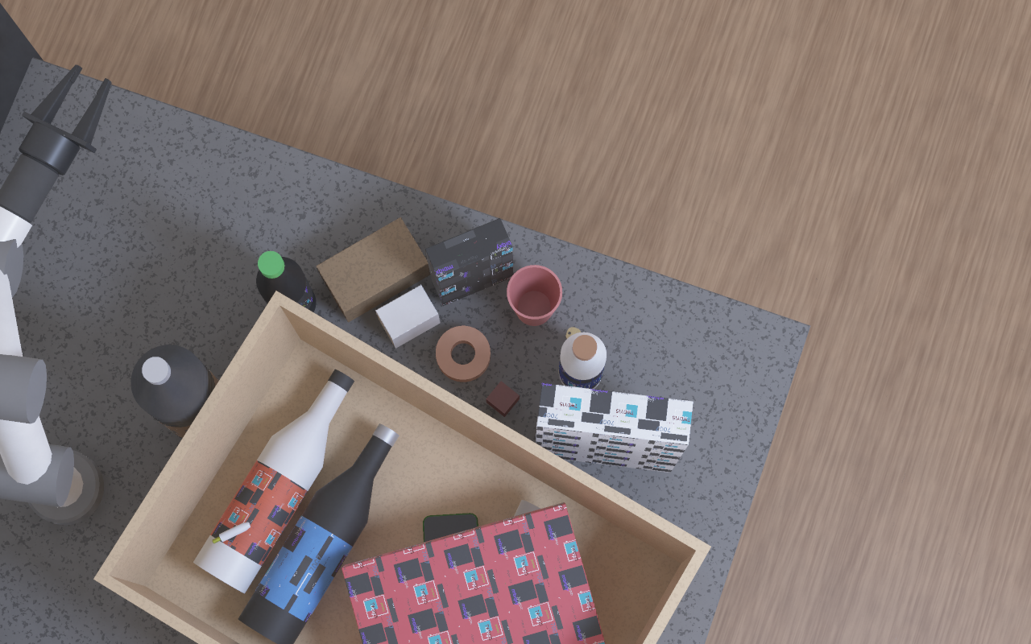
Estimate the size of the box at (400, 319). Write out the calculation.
Actual span ≈ 6.9 cm
Endpoints: (384, 329), (431, 303)
Span in the image = √((431 - 384)² + (329 - 303)²) = 54 px
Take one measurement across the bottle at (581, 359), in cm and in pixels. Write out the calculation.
Actual span ≈ 5.7 cm
Endpoints: (560, 357), (605, 362)
Span in the image = √((605 - 560)² + (362 - 357)²) = 45 px
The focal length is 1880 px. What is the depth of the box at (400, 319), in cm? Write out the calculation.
Distance = focal length × actual span / span in the image = 1880 × 6.9 / 54 = 240.2 cm
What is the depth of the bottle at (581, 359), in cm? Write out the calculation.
Distance = focal length × actual span / span in the image = 1880 × 5.7 / 45 = 238.1 cm
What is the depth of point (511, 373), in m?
2.457
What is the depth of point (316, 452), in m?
2.375
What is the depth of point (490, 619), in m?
2.280
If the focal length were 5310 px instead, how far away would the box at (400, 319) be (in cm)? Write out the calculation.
Distance = focal length × actual span / span in the image = 5310 × 6.9 / 54 = 678.5 cm
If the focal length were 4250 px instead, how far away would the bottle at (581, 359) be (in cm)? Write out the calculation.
Distance = focal length × actual span / span in the image = 4250 × 5.7 / 45 = 538.3 cm
